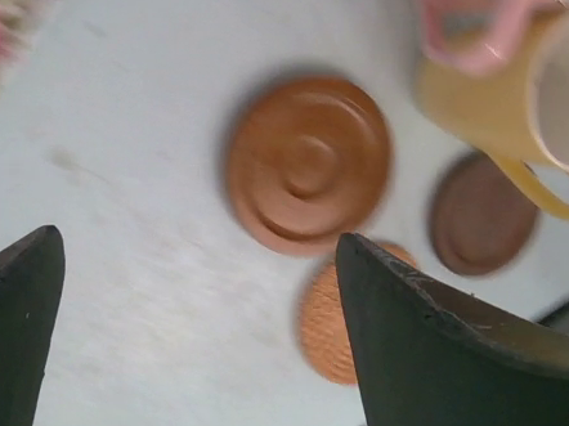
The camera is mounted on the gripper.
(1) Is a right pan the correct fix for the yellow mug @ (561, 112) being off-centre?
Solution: yes
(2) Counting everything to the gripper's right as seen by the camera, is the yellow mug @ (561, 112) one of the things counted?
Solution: yes
